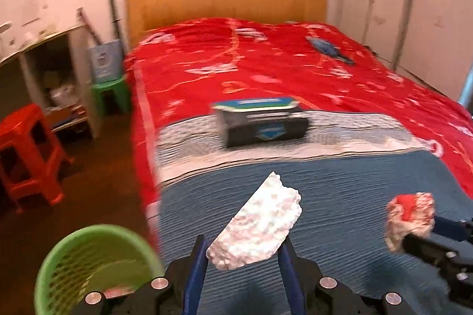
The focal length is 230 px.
Q1. Need depth of the green perforated bin from the camera. Reply in plain English.
A1. Approximately 41.7 cm.

Q2. Please report the distance between the lens and the white foam chunk. Reply in plain English.
A2. Roughly 11.1 cm.

Q3. How far is the green stool at column 118, row 86 located from the white foam chunk at column 259, row 229? Reply in plain English.
A3. About 164.3 cm apart.

Q4. will need to grip the white foam chunk, how wide is it
Reply in plain English.
A4. Best guess: 2.7 cm.

Q5. How far into the scene is the green stool at column 118, row 86, counting from the camera? Reply in plain English.
A5. Close to 131.0 cm.

